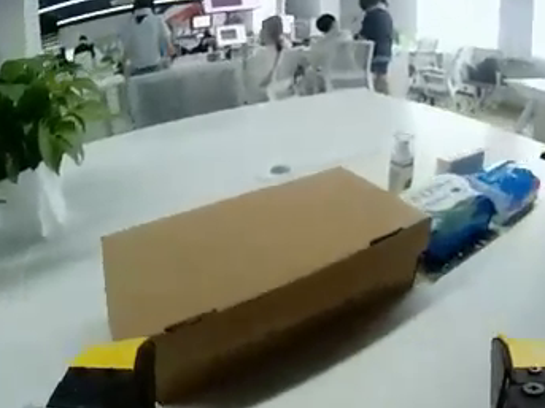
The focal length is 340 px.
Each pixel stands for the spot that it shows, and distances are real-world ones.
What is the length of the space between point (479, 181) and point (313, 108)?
71.1cm

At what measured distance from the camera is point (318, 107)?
1.080 m

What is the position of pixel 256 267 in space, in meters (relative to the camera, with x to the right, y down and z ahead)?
(-0.013, 0.050, 0.264)

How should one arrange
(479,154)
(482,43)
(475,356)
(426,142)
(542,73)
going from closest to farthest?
1. (475,356)
2. (479,154)
3. (426,142)
4. (542,73)
5. (482,43)

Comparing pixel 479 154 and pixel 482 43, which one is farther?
pixel 482 43

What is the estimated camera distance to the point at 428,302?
1.046ft

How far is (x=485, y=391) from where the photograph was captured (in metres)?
0.213

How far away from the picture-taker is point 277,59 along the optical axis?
8.299 ft

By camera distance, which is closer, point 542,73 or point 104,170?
point 104,170

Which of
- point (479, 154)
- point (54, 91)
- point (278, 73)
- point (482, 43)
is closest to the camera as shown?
point (54, 91)

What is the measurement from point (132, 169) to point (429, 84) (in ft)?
13.734

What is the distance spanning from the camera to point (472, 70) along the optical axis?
3905 millimetres

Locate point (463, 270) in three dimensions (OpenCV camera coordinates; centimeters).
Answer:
(22.6, 8.2, 35.1)

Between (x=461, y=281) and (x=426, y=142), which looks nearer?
(x=461, y=281)

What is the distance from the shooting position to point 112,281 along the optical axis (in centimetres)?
25.7

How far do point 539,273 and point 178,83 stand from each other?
1183 millimetres

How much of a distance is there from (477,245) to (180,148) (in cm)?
68.8

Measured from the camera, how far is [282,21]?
2441 mm

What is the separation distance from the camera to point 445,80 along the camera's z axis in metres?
3.682

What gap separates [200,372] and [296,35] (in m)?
4.084

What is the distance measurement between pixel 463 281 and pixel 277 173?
389mm

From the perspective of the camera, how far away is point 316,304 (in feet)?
0.888

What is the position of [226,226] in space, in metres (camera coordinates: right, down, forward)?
(-0.044, 0.021, 0.320)
